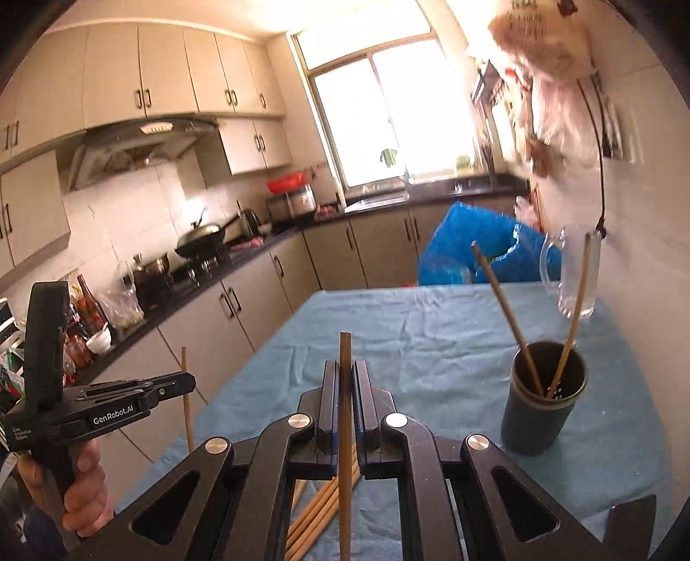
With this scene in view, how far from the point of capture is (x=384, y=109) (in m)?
1.78

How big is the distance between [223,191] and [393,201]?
1273mm

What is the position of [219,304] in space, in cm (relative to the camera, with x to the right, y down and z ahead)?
(-58.2, 10.6, 113.1)

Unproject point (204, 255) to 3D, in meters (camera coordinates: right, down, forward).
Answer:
(-0.778, -0.148, 1.328)

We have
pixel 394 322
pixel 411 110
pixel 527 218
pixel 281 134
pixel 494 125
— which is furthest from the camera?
pixel 281 134

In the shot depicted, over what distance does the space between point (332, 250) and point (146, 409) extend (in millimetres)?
1658

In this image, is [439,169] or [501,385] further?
[439,169]

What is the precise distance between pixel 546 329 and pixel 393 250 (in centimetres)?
127.0

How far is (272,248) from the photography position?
1.50 m

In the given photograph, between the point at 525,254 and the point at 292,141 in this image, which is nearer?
the point at 525,254

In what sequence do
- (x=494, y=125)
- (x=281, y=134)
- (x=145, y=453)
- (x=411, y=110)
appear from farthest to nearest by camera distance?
1. (x=281, y=134)
2. (x=411, y=110)
3. (x=494, y=125)
4. (x=145, y=453)

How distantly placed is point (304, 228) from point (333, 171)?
666 mm

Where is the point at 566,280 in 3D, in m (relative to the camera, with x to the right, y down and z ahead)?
(0.392, -0.008, 0.348)

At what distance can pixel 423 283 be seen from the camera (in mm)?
753

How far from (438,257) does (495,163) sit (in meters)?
1.29

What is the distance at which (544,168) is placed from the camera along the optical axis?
74.6 centimetres

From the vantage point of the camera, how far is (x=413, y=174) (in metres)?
1.93

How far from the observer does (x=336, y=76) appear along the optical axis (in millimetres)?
1767

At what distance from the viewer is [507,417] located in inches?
8.46

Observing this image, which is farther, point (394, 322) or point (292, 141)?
point (292, 141)

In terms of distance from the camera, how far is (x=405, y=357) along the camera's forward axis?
404 mm

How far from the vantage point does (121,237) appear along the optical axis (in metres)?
1.09

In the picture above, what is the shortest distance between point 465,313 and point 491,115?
1.60 metres
